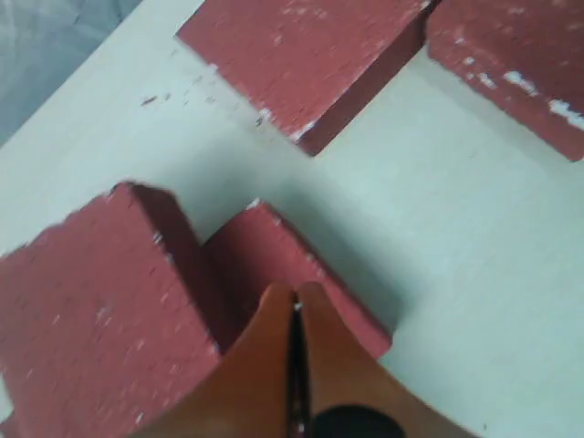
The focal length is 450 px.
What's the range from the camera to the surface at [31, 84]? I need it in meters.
The camera is 0.410 m from the surface at [31, 84].
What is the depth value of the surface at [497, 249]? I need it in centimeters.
It's roughly 28.4 cm from the lens.
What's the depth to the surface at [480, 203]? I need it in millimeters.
Approximately 290 mm.
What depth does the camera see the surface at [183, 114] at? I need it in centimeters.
The camera is 35.0 cm from the surface at [183, 114].
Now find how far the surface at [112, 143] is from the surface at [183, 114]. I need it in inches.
My estimate is 2.5 in.
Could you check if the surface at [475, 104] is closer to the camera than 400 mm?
Yes.
